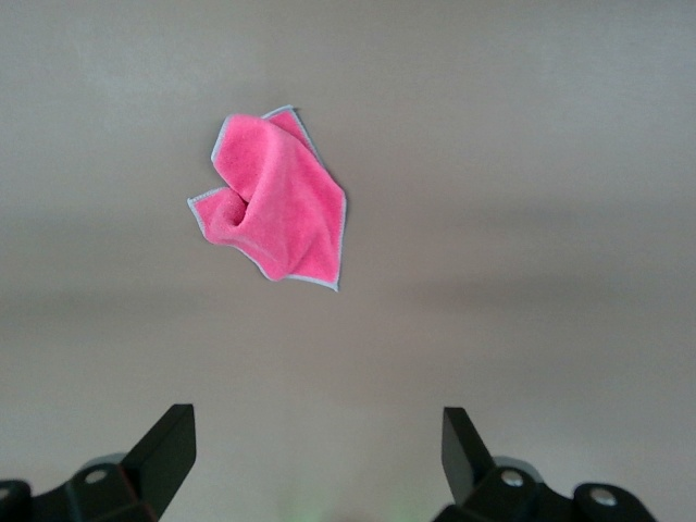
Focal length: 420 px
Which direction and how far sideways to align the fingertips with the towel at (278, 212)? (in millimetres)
Something like 65 millimetres to the left.
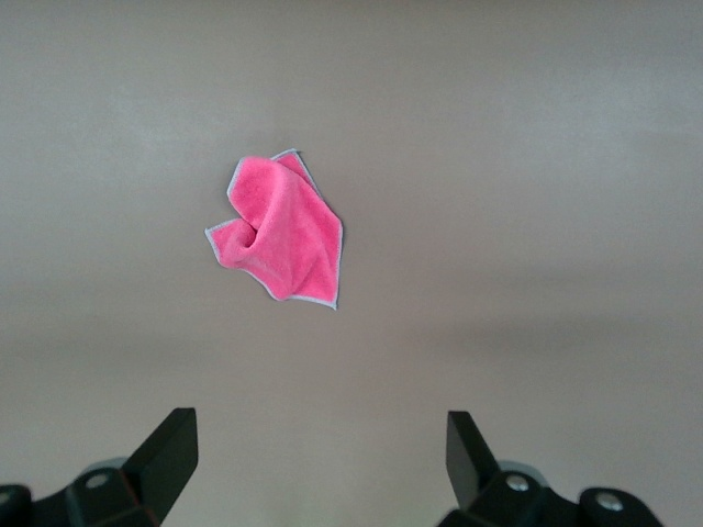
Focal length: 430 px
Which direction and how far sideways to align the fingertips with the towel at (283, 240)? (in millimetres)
Something like 75 millimetres to the left.
